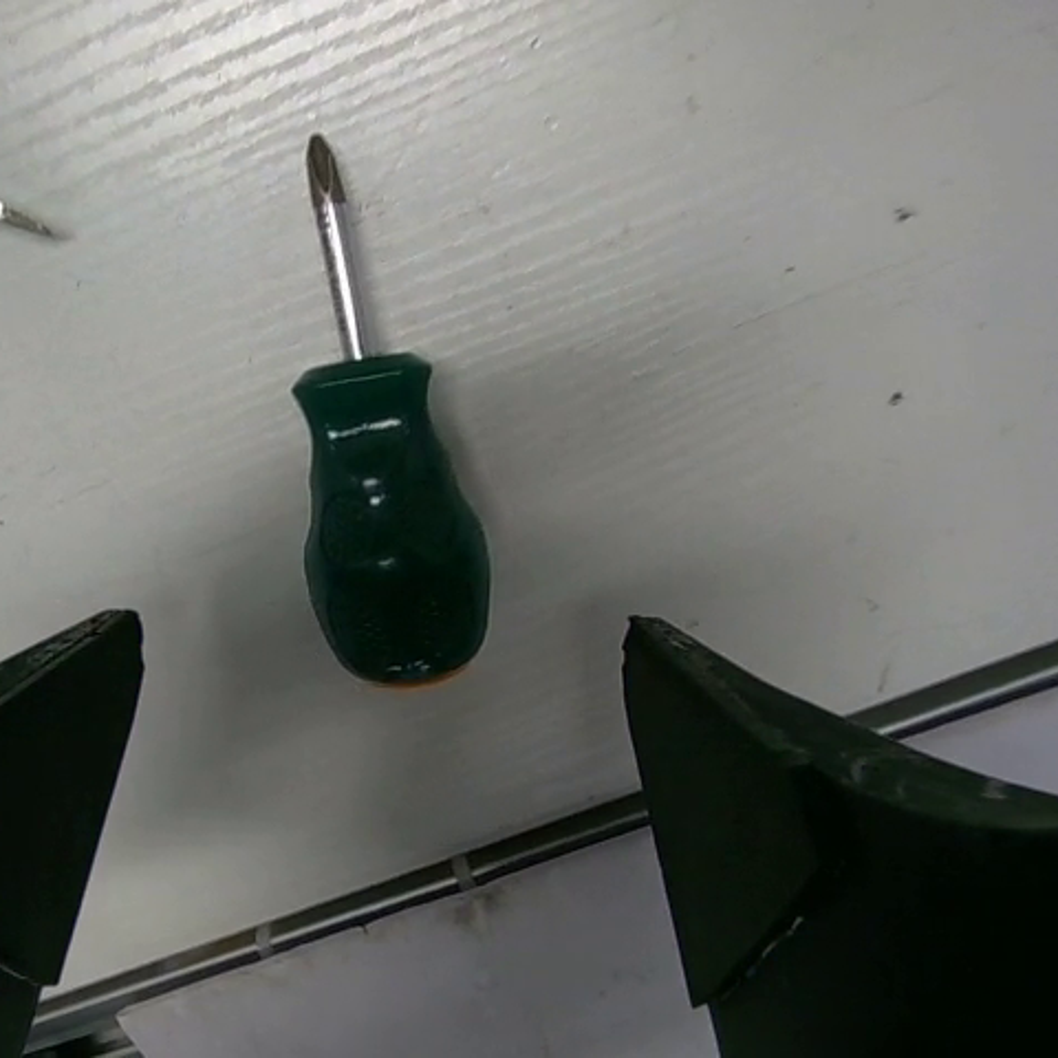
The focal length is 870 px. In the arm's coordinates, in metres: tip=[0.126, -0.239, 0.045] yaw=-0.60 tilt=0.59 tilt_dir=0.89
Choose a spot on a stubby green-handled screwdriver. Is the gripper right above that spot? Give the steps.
Stubby green-handled screwdriver: at (391, 519)
Going straight down, the gripper lands at: (377, 625)
Offset right in the image ≈ 0.003 m
Offset up in the image ≈ 0.019 m
Image right, in the arm's axes = (cos(yaw), sin(yaw)) = (cos(-0.60), sin(-0.60)) = (0.825, -0.565)
Image up, in the arm's axes = (-sin(yaw), cos(yaw)) = (0.565, 0.825)
Move = offset right × image right + offset up × image up = 0.003 × (0.825, -0.565) + 0.019 × (0.565, 0.825) = (0.013, 0.014) m
New position = tip + move = (0.126, -0.239) + (0.013, 0.014) = (0.139, -0.225) m
Distance to move = √(0.013² + 0.014²) = 0.019 m
Lined up (within 0.02 m)? 0.019 < 0.02, so yes
